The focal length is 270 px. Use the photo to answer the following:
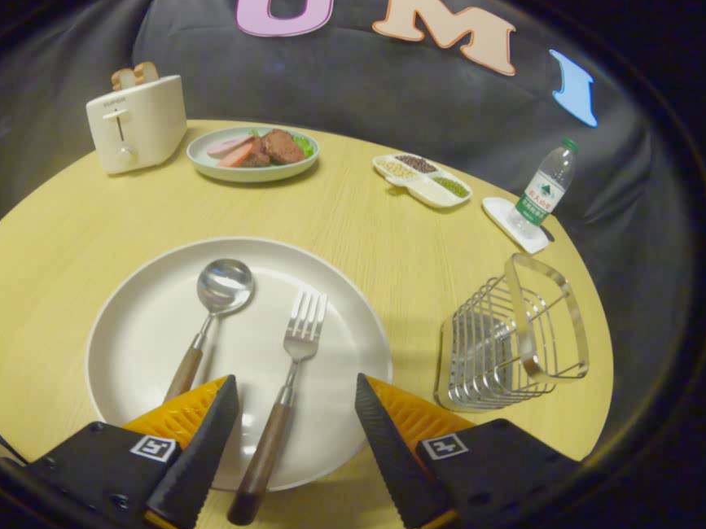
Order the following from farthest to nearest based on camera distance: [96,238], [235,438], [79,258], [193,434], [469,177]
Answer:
1. [469,177]
2. [96,238]
3. [79,258]
4. [235,438]
5. [193,434]

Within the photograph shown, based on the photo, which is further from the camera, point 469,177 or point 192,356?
point 469,177

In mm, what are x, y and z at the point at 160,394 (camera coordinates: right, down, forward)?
(-135, 110, 134)

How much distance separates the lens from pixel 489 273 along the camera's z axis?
32.4 cm

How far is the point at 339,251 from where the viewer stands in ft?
0.936

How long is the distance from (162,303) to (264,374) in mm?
112

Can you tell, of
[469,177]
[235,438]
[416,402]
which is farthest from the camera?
[469,177]

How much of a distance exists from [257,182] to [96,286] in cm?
26.5

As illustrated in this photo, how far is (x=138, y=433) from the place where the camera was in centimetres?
5.1

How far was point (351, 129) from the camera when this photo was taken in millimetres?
604

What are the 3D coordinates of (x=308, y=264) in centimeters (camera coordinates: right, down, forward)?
(-3.9, 0.0, 23.1)

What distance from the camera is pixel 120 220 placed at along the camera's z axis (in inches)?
9.41

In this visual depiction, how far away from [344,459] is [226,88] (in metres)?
0.863

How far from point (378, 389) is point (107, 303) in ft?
0.684

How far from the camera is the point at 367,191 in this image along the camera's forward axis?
0.390 metres

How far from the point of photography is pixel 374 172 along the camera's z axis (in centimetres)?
44.5

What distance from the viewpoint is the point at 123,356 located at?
136 mm

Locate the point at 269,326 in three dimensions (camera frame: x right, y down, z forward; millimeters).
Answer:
(-65, 57, 199)

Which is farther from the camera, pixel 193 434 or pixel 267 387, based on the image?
pixel 267 387

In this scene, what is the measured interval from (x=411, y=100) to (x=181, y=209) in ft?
1.857

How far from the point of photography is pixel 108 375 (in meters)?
0.116

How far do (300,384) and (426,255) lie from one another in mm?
220

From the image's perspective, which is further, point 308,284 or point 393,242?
point 393,242
